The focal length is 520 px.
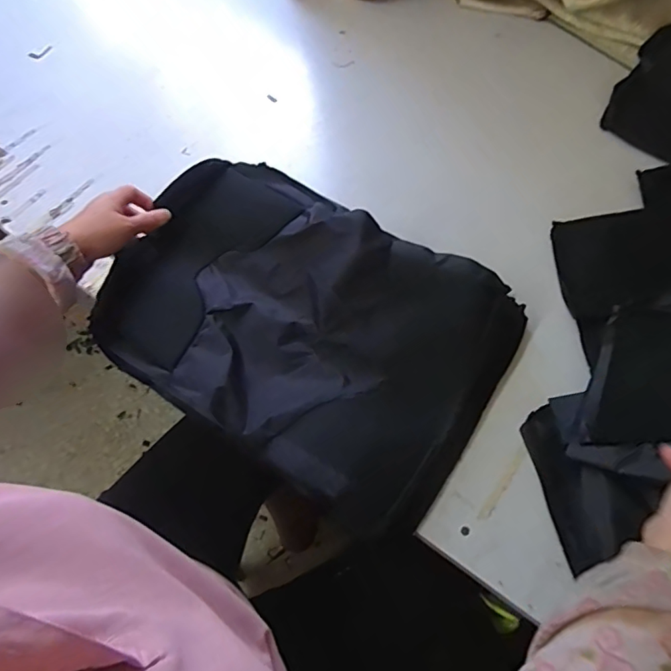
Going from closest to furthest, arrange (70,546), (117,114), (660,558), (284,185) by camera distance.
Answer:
(70,546) < (660,558) < (284,185) < (117,114)

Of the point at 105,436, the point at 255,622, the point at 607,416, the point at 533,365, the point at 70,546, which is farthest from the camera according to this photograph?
the point at 105,436

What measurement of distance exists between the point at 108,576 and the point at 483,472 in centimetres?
36.7

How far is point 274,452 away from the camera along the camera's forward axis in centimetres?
50.4

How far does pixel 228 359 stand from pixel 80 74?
61.6 centimetres

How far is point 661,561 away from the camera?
34.0 cm

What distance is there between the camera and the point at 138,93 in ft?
2.642

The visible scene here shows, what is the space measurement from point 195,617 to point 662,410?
45.2cm

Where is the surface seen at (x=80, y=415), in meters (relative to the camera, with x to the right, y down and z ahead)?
(-0.659, 0.206, 1.329)

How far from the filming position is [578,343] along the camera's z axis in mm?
586

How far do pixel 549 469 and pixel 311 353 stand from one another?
0.898 feet

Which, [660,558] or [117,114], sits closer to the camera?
[660,558]

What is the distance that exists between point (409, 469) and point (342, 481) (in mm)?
67

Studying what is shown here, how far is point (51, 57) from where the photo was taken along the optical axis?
85.3cm

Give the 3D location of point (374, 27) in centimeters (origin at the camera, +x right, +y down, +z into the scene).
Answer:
(6.6, -51.9, 86.8)

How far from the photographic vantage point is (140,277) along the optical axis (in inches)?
23.30

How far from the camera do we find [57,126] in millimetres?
777

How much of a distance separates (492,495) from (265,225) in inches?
15.47

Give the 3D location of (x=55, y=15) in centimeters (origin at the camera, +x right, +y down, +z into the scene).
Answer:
(-48.5, -55.3, 89.1)

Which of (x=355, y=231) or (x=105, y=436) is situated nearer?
(x=355, y=231)

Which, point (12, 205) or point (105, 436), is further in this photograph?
point (105, 436)

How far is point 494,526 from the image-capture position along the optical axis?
1.697ft

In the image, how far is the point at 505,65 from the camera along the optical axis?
0.815 meters
